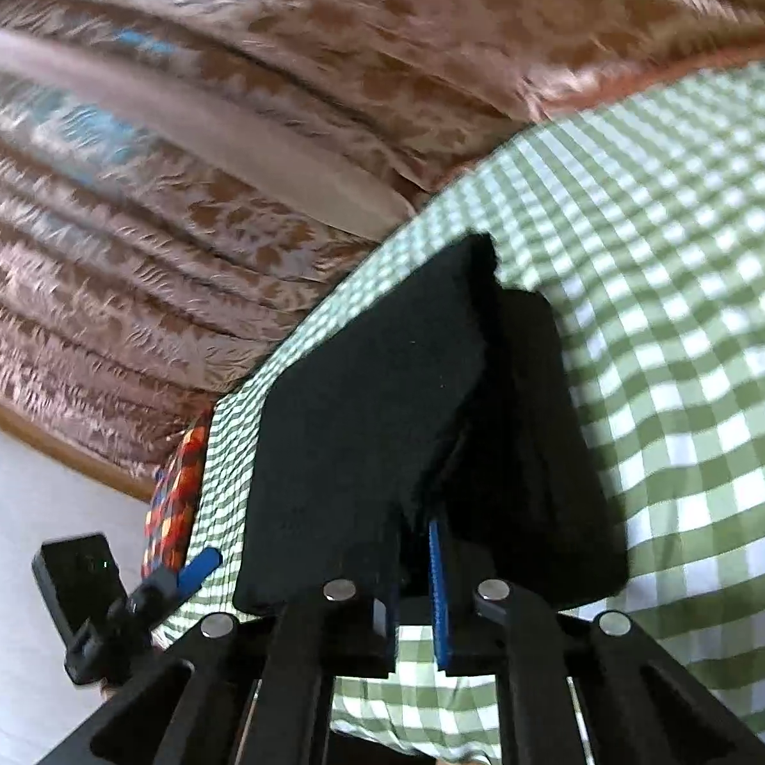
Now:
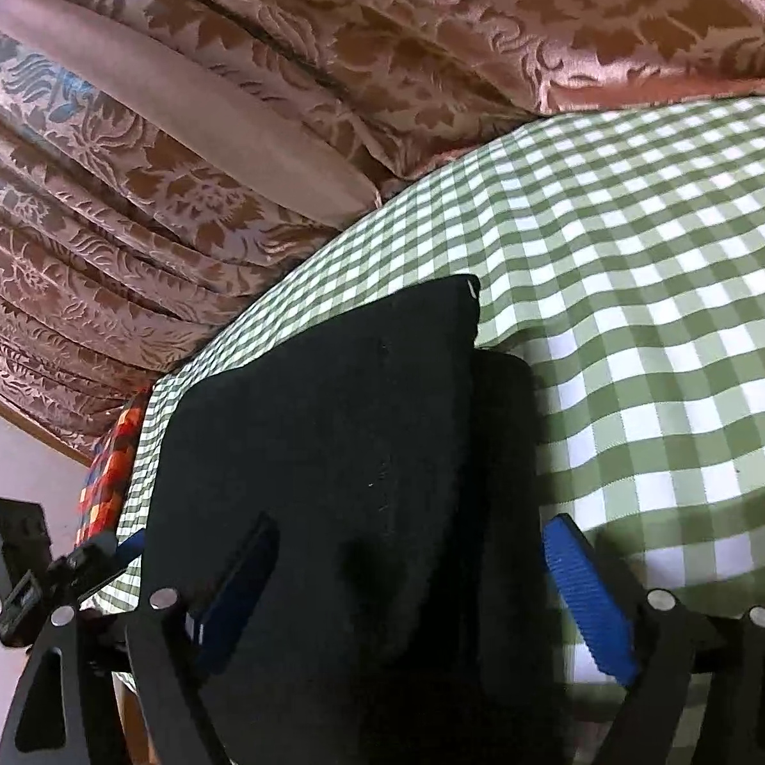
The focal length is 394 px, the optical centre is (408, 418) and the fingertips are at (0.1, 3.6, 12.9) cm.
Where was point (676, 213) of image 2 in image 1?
[654, 193]
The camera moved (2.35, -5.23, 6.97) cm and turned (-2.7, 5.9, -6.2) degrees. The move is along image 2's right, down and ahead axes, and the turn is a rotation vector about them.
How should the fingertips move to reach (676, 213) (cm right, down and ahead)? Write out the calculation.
Match in image 1: (654, 193)
Lens distortion: too large to triangulate
Estimated depth ≈ 16.8 cm
Right of the camera ≈ 15.7 cm
Down from the camera ≈ -12.0 cm
From the fingertips = (right, down, depth) − fingertips = (15.7, -12.0, 16.8) − (0.1, 3.6, 12.9) = (15.6, -15.6, 3.9) cm
If I closed now, would that point be between the fingertips? no
